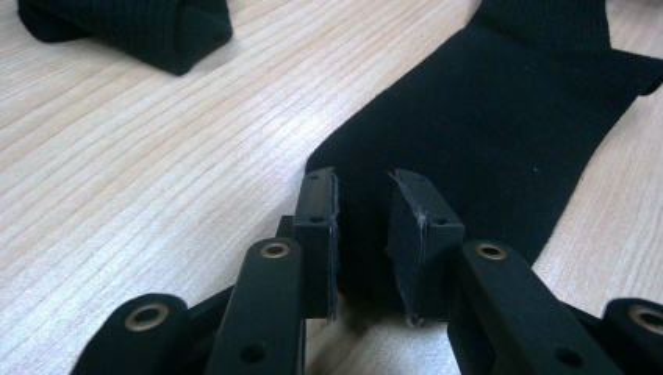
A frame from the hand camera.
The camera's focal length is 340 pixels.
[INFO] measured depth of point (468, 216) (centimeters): 10
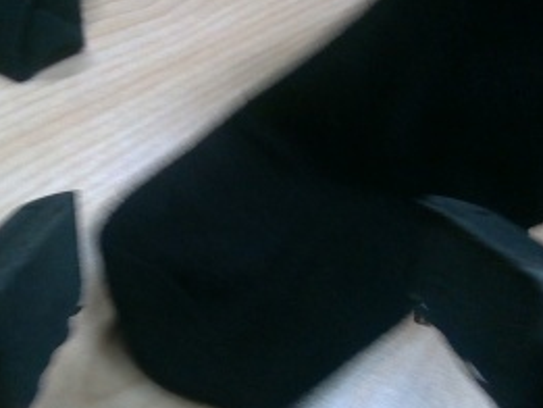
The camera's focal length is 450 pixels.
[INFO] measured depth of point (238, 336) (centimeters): 10
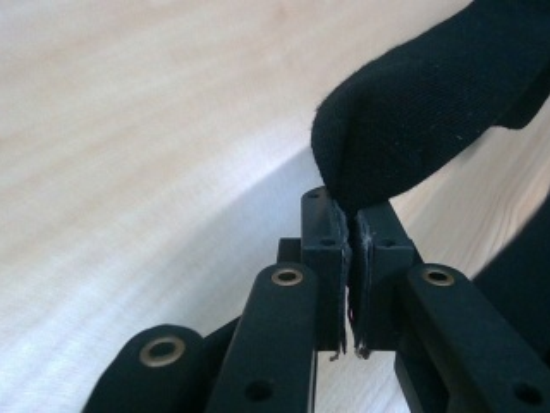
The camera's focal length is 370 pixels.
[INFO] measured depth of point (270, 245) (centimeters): 17
